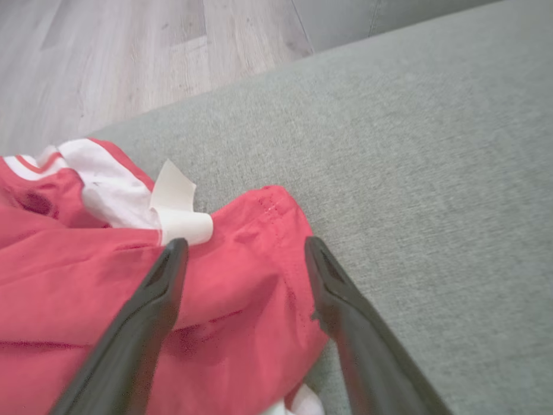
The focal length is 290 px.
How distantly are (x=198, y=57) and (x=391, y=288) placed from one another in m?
0.94

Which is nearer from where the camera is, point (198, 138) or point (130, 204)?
point (130, 204)

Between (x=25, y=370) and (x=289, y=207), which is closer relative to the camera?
(x=25, y=370)

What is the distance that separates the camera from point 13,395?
69mm

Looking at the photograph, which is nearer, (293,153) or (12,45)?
(293,153)

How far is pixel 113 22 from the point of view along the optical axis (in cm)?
109.3

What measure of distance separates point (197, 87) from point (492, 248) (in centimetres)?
83.2

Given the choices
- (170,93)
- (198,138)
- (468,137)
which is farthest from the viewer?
(170,93)

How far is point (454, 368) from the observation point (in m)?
0.11

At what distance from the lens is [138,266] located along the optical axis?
0.10 m

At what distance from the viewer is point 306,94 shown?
0.692 ft

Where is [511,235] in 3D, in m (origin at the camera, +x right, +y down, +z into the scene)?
(0.103, 0.013, 0.134)

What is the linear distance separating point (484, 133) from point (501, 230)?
2.26 inches

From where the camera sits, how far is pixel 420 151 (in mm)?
165

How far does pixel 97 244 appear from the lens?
0.10 m

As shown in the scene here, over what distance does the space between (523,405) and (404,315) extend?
4.8cm

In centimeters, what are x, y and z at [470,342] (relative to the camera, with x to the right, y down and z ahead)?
(7.6, 5.3, 11.7)

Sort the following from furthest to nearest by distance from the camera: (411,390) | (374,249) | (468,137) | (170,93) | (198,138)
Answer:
1. (170,93)
2. (198,138)
3. (468,137)
4. (374,249)
5. (411,390)

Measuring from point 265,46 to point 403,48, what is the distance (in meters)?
0.74

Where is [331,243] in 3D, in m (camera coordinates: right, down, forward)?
(0.027, 0.018, 0.147)

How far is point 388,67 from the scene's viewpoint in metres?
0.21

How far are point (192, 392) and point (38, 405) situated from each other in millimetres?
47

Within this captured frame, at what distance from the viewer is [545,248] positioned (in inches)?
5.09
